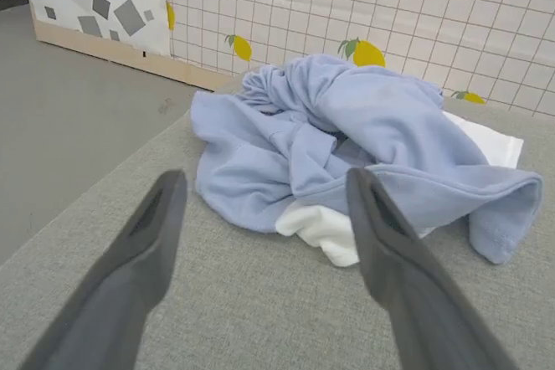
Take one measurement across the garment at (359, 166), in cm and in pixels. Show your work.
Physical span ≈ 23.6 cm
Edges: (191, 121), (537, 215)
Span in the image = √((537 - 191)² + (215 - 121)²) = 359 px
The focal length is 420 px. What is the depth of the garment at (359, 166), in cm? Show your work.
Depth = focal length · physical span / span in the image = 420 · 23.6 / 359 = 27.6 cm
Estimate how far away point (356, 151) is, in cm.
26.5
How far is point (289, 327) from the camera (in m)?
0.212
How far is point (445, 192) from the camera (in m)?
0.210
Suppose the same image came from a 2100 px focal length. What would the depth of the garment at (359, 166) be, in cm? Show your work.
Depth = focal length · physical span / span in the image = 2100 · 23.6 / 359 = 138.1 cm
